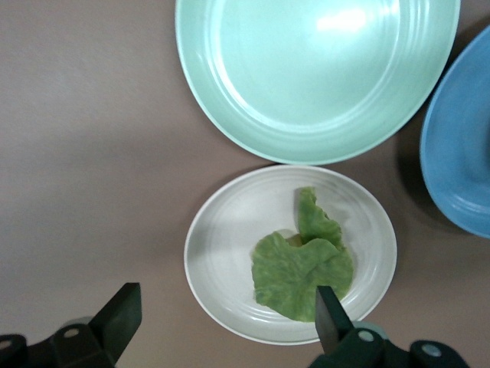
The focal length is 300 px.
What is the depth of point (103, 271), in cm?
31.9
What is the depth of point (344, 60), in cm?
23.4
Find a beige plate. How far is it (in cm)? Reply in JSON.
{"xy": [223, 245], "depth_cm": 29.7}
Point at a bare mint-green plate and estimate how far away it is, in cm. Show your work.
Pixel: (306, 69)
Edges: (187, 82), (436, 82)
Size in the image = 436 - 187 = 249 px
True size: about 18.5 cm
Distance = focal length * true size / size in the image = 300 * 18.5 / 249 = 22.3 cm
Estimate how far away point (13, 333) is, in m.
0.352
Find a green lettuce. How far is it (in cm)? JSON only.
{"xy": [302, 270], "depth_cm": 28.5}
